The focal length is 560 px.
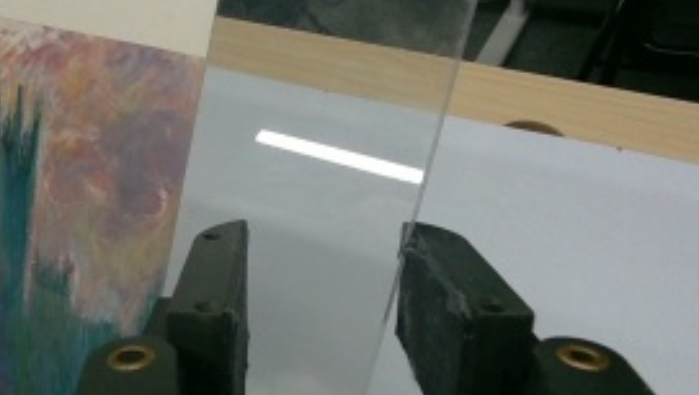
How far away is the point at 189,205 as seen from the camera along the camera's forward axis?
4.42 inches

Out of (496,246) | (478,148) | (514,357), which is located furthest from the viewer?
(478,148)

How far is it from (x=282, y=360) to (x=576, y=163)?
1.006 ft

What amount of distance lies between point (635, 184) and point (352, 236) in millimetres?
306

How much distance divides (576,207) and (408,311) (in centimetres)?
27.4

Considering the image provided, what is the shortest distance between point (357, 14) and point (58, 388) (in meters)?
0.122

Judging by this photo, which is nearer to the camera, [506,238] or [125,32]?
[125,32]

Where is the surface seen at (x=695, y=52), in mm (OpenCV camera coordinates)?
(492, -206, 887)

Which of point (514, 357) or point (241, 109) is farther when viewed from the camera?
point (241, 109)

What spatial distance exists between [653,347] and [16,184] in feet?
0.931

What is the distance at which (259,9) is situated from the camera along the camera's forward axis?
0.332ft

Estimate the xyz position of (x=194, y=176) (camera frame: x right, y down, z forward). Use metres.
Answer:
(-0.031, -0.004, 0.111)

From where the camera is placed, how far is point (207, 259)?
3.36 inches

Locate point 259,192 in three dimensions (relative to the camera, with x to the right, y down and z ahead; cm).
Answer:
(-1.7, -0.1, 10.4)

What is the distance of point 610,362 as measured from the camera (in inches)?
2.83

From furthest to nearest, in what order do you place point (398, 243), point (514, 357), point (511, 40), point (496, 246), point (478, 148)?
1. point (511, 40)
2. point (478, 148)
3. point (496, 246)
4. point (398, 243)
5. point (514, 357)

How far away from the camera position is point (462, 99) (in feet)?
1.483

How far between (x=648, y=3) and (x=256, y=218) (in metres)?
1.004

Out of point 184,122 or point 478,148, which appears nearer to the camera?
point 184,122

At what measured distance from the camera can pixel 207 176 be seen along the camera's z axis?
11.0 cm

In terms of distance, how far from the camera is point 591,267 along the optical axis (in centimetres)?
31.6

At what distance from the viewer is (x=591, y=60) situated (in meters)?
1.254

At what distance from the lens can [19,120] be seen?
137mm
